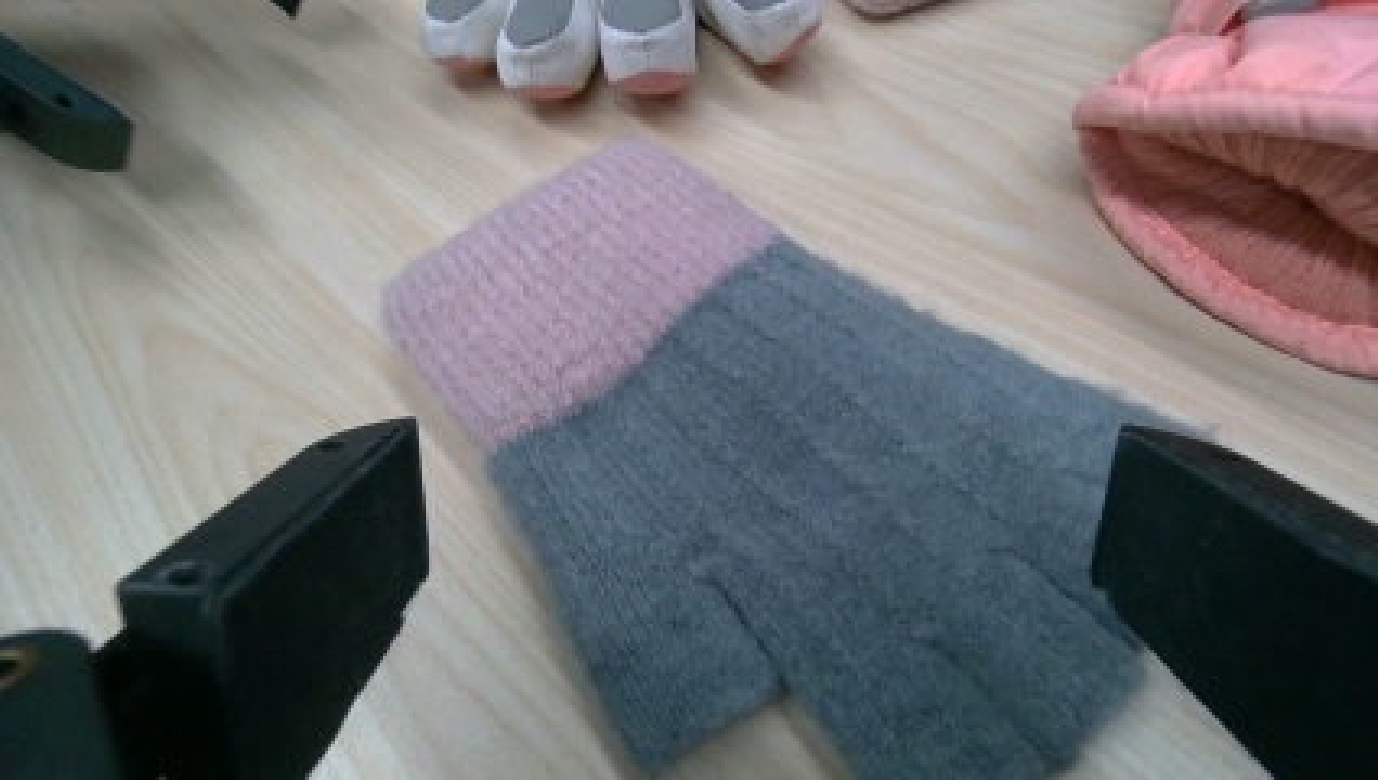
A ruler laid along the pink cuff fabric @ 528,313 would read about 8.9 centimetres.
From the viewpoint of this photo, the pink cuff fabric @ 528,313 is 16.3 centimetres away.
